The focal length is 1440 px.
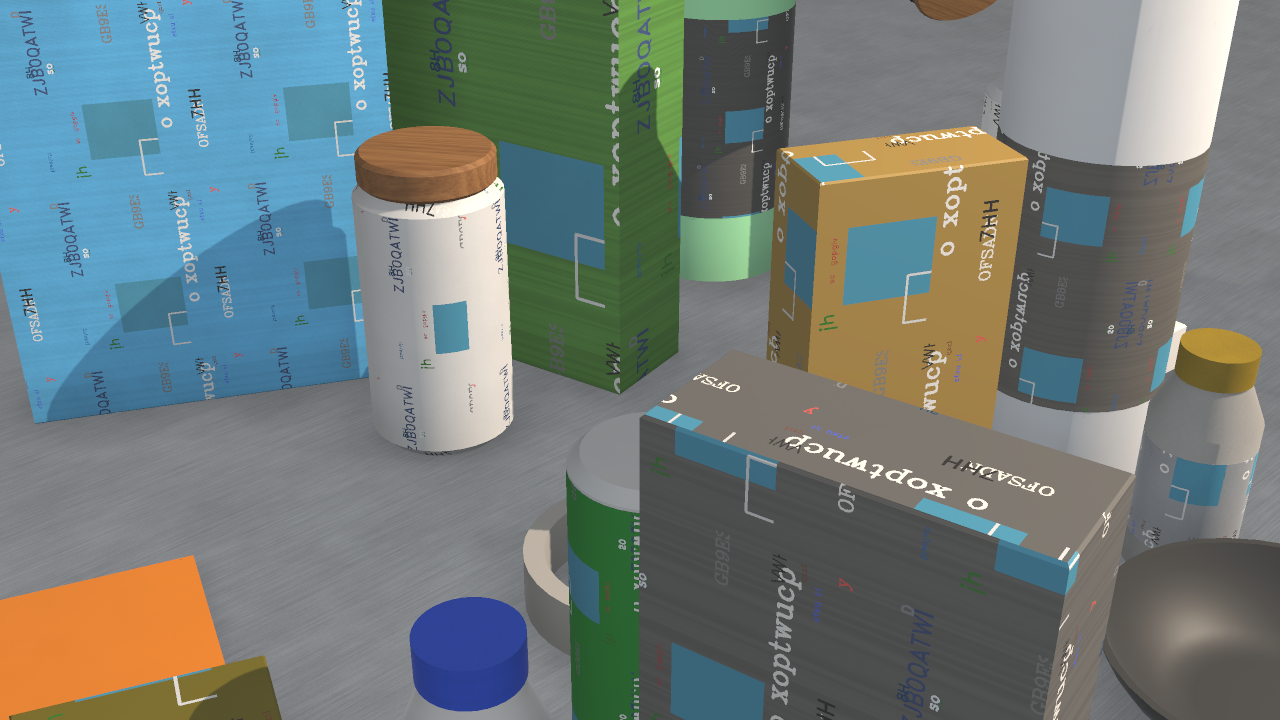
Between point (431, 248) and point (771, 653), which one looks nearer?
point (771, 653)

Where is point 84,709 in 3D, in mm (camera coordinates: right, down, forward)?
(-186, 117, 483)

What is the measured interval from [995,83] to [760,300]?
0.176 meters

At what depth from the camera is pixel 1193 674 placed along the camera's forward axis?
0.538 m

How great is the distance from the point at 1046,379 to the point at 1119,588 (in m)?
0.120

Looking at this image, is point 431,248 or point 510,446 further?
point 510,446

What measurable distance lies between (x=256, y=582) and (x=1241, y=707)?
1.256 feet

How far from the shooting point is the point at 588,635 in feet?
1.448

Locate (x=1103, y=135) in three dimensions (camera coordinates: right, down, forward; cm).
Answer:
(18.6, -9.0, 57.9)

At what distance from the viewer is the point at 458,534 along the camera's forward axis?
0.623 meters

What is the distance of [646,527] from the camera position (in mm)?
340

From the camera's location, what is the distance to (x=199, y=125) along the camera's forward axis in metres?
0.661

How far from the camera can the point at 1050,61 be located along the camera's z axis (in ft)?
1.901

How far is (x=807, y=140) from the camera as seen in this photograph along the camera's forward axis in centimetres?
106.7

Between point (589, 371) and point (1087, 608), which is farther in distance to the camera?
point (589, 371)

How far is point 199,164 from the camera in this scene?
0.669m

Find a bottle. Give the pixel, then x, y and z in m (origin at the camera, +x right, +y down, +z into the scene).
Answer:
[1198, 444], at (0.216, 0.033, 0.560)

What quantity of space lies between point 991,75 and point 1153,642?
757 mm
